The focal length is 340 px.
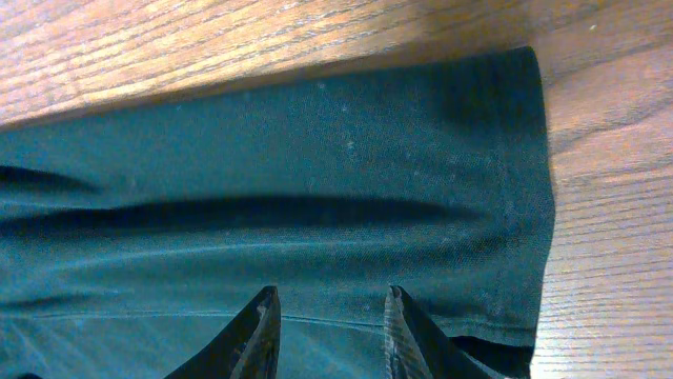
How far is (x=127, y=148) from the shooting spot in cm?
19.2

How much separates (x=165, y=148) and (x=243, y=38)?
75mm

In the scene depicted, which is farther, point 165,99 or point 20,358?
point 20,358

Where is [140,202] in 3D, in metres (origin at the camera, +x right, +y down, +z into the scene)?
(-0.115, 0.009, 0.203)

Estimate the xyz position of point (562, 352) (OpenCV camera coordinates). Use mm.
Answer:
(114, 82, 168)

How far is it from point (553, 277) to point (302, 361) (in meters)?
0.15

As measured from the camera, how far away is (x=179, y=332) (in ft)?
0.77

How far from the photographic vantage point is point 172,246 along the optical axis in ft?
0.66

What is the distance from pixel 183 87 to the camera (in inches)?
6.74

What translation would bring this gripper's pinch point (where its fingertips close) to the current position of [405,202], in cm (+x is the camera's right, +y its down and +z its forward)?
(3.4, -2.8, 6.4)

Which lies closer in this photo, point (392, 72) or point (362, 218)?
point (392, 72)

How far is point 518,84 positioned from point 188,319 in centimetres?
23.4

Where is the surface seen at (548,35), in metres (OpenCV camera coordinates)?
(0.080, -0.057, 0.125)

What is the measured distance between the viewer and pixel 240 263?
19.6 cm

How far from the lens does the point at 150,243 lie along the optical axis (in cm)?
20.4

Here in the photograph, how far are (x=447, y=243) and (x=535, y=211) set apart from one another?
0.131ft

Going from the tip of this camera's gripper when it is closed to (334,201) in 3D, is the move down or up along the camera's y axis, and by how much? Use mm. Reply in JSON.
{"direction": "up", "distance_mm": 28}

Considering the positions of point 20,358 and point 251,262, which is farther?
point 20,358

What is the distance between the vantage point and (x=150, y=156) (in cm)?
19.0

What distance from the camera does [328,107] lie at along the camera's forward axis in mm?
154

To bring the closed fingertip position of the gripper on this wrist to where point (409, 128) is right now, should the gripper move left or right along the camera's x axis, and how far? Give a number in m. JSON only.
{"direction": "right", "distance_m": 0.033}

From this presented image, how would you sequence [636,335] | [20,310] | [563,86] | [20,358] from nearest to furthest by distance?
[563,86], [636,335], [20,310], [20,358]

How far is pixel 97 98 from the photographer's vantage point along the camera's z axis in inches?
7.37

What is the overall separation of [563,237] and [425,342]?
0.392 feet

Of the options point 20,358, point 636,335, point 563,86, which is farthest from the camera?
point 20,358

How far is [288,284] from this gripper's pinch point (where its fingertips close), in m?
0.10

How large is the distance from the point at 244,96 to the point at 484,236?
129 millimetres
